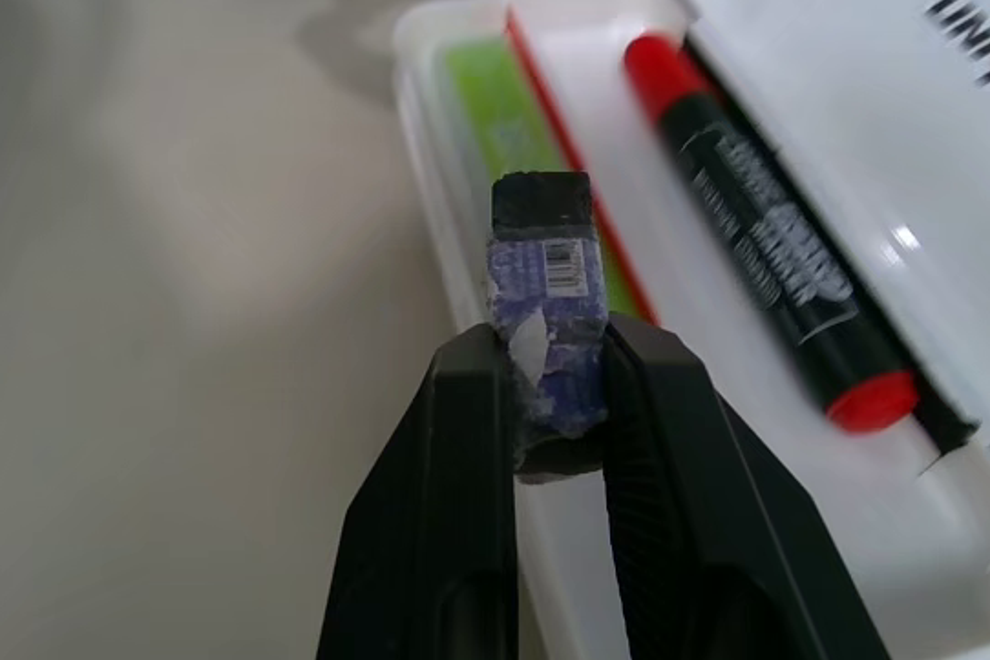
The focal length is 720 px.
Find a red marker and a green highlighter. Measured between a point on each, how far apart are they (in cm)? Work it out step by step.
Red marker: at (855, 373), depth ≈ 14.8 cm
Green highlighter: at (503, 121), depth ≈ 19.9 cm
Offset in the image plane ≈ 9.6 cm
Depth offset = 19.9 - 14.8 = 5.1 cm
Straight-line distance = sqrt(offset in the image plane^2 + depth offset^2) = sqrt(9.6^2 + 5.1^2) = 10.9 cm
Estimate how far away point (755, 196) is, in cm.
17.2
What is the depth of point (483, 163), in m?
0.193
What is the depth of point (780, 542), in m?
0.062
